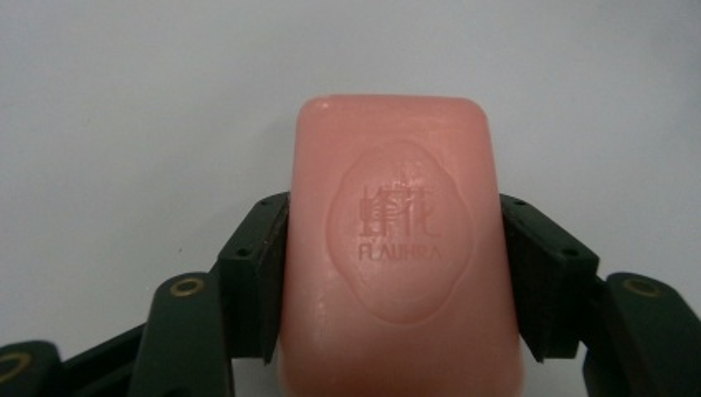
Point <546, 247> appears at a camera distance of 7 centimeters.
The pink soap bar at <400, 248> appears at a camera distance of 7 centimeters.
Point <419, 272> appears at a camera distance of 7 centimeters.
